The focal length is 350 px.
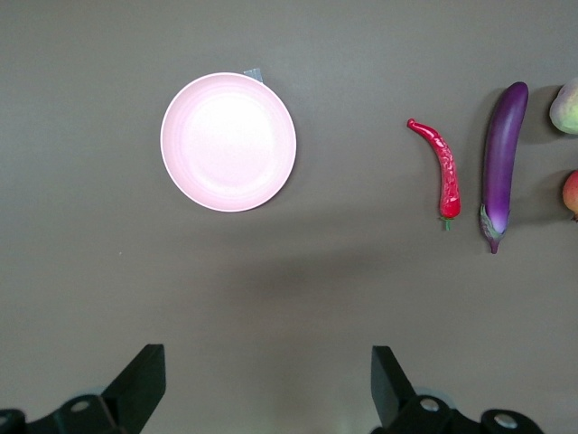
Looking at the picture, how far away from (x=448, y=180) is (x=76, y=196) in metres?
0.576

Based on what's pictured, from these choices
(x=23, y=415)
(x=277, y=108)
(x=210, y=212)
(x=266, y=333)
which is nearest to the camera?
(x=23, y=415)

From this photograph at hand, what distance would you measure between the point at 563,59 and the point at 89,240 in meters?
0.768

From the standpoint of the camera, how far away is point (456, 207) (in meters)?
0.526

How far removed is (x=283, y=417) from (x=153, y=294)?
320 mm

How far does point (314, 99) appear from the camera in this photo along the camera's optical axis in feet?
1.689

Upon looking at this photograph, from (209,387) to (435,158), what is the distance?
21.37 inches

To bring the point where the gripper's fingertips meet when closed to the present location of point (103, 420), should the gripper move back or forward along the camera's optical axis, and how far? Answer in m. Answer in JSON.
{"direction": "back", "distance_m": 0.068}

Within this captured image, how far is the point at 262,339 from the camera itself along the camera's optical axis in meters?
0.598

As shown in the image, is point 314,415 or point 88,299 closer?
point 88,299

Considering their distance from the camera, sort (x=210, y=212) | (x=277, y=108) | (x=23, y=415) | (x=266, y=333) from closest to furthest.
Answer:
1. (x=23, y=415)
2. (x=277, y=108)
3. (x=210, y=212)
4. (x=266, y=333)

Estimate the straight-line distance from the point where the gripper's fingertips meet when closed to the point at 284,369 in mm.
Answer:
486

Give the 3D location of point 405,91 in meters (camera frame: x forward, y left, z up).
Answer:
(0.511, -0.166, 0.189)

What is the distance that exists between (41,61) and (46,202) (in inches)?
8.29

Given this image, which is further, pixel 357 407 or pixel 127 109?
pixel 357 407

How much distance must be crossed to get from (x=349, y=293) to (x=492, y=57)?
41.2 cm

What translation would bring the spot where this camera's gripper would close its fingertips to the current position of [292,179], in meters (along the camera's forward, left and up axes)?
(0.376, -0.011, 0.126)

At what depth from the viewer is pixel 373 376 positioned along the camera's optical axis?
14.5 centimetres

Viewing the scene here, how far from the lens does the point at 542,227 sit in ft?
1.809

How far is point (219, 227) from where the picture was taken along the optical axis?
558mm

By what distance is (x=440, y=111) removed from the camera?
20.33 inches

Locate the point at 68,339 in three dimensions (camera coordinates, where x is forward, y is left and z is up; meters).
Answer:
(0.604, 0.389, -0.206)

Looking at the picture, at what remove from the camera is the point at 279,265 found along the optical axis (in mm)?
570

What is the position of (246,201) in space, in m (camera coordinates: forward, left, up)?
(0.535, 0.070, 0.030)

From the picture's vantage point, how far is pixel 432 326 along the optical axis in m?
0.588

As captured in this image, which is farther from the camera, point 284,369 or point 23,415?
point 284,369

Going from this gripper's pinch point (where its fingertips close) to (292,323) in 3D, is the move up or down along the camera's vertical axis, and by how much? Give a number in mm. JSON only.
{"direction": "down", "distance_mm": 110}
